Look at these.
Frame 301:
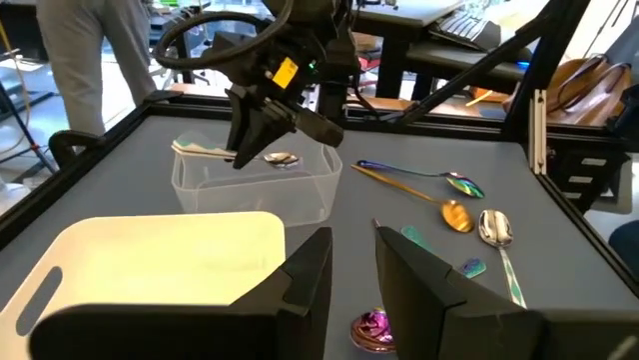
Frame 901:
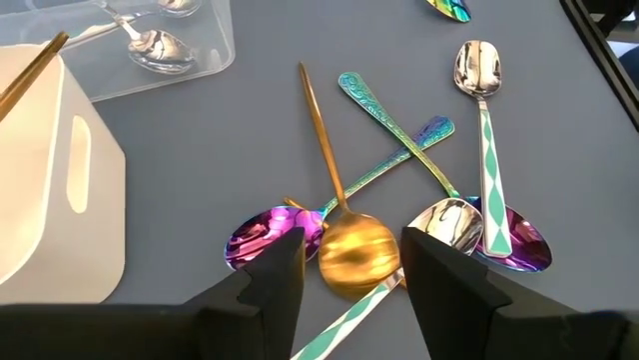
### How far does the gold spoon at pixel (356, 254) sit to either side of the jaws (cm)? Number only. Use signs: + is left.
-1.1

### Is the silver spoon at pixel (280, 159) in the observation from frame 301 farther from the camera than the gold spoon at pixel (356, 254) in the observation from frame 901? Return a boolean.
true

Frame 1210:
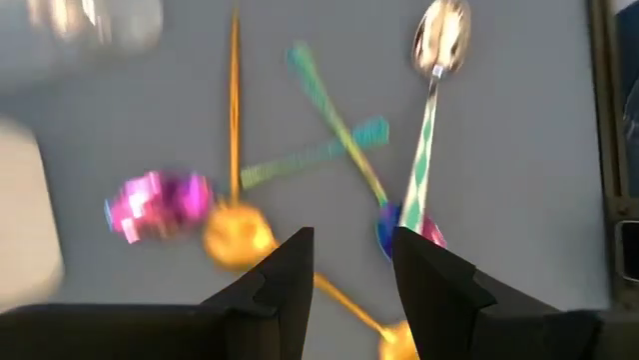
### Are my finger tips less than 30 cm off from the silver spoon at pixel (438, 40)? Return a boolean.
true

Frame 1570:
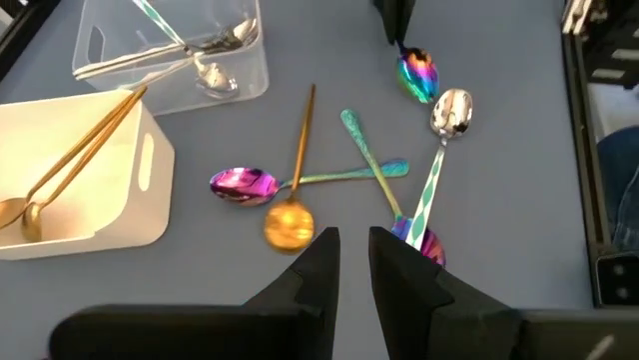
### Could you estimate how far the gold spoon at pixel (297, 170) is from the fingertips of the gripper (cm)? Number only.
24.2

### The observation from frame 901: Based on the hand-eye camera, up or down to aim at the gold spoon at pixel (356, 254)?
down

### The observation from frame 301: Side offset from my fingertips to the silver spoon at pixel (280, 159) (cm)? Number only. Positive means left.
+7.6

